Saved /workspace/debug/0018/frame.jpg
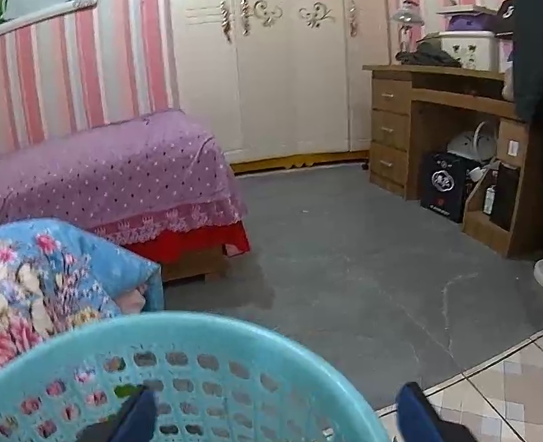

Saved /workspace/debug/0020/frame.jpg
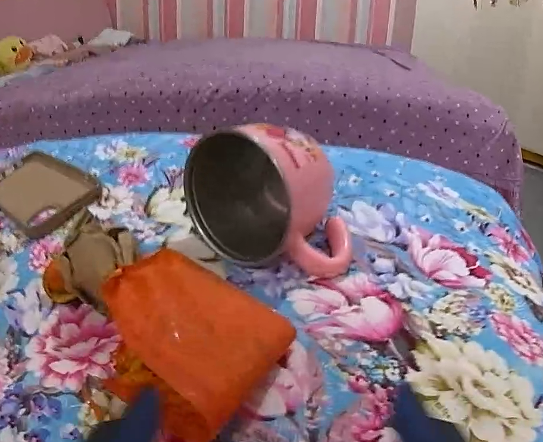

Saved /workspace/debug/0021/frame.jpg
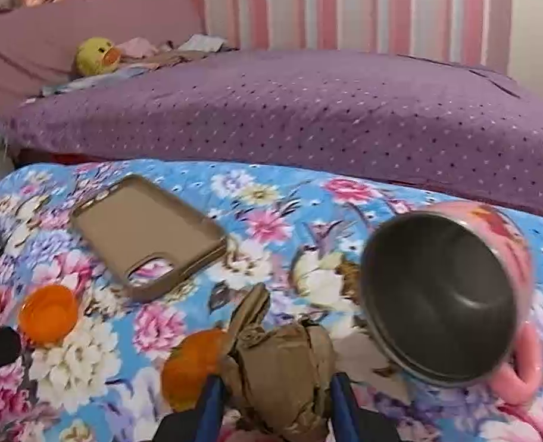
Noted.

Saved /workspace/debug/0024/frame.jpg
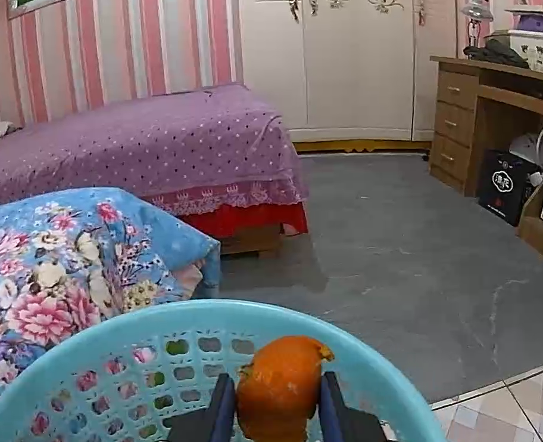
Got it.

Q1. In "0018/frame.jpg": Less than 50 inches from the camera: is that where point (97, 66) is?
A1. No.

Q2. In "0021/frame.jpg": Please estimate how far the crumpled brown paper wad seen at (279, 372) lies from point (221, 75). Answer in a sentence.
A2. A string stretched from the crumpled brown paper wad seen at (279, 372) to point (221, 75) would measure 45.9 inches.

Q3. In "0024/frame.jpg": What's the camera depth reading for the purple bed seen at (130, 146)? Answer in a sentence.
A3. The distance between the lens and the purple bed seen at (130, 146) is 38.4 inches.

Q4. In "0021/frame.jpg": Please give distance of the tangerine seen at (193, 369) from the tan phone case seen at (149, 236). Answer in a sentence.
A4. The 3D distance between the tangerine seen at (193, 369) and the tan phone case seen at (149, 236) comes to 5.3 inches.

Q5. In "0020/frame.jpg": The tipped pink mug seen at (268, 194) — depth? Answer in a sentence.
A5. From where the picture was taken, the tipped pink mug seen at (268, 194) is about 8.5 inches away.

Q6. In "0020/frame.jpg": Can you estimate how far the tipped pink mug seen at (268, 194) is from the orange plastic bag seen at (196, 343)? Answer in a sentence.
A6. As the crow flies, the orange plastic bag seen at (196, 343) to the tipped pink mug seen at (268, 194) is 4.3 inches.

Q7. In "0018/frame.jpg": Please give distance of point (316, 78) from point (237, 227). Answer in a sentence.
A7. In the real scene, point (316, 78) and point (237, 227) are separated by 68.8 inches, point to point.

